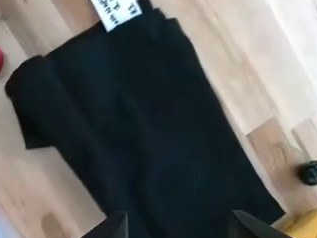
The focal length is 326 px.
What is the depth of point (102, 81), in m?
0.271
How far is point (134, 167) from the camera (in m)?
0.285
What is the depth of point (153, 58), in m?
0.287
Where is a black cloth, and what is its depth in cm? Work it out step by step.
Location: (137, 138)
Endpoints: (86, 187), (223, 111)
Size in the image = sqrt((223 - 86)^2 + (187 - 111)^2) = 157 px
Real size ≈ 14.2 cm
Depth = focal length * real size / size in the image = 326 * 14.2 / 157 = 29.5 cm
